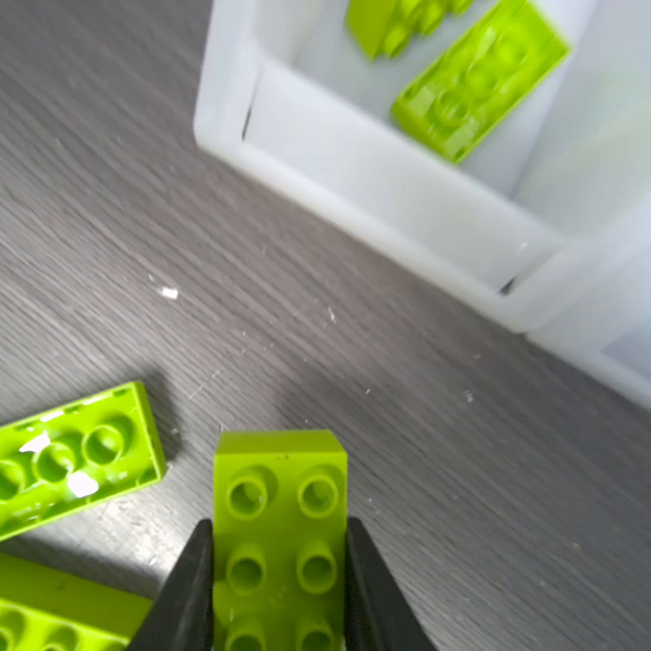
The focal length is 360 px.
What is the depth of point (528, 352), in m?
0.144
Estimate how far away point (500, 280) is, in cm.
10.8
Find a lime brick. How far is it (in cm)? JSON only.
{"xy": [384, 23], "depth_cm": 12.9}
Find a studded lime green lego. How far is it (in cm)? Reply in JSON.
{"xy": [482, 77], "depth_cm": 13.3}
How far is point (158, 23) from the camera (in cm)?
14.1
